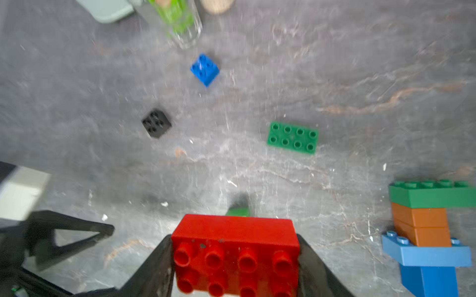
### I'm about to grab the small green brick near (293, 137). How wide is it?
Something like 3.2 centimetres.

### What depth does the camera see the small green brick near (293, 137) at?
About 22.5 centimetres from the camera.

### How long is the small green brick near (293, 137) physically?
Maybe 6.3 centimetres.

